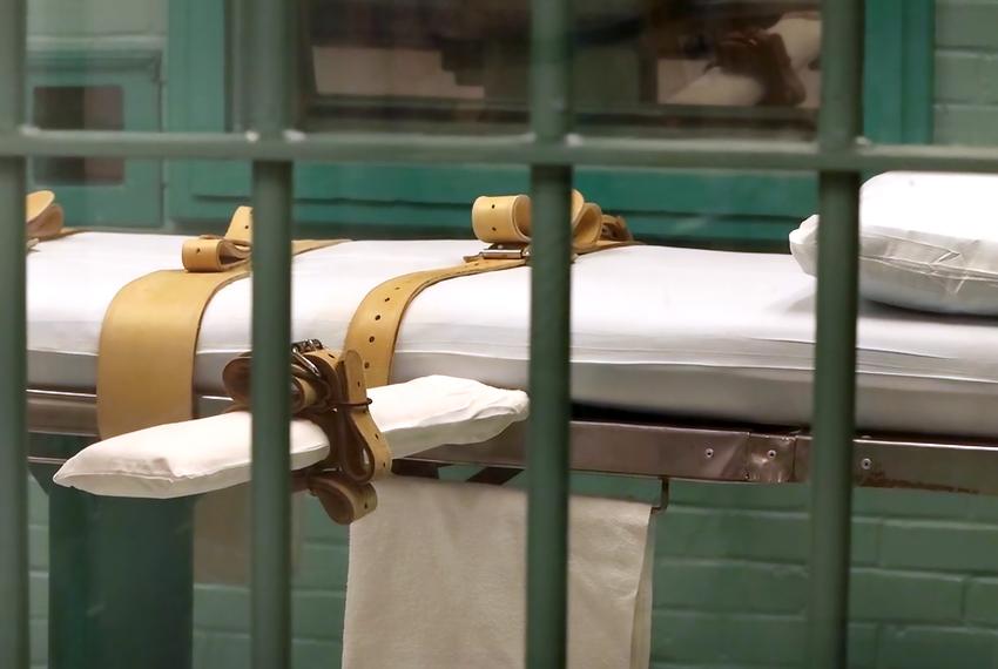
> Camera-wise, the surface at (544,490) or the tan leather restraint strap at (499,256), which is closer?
The surface at (544,490).
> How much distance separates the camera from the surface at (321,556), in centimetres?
About 245.3 centimetres.
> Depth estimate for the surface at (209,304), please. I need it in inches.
About 98.5 inches.
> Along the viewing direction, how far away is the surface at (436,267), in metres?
About 2.577 metres.
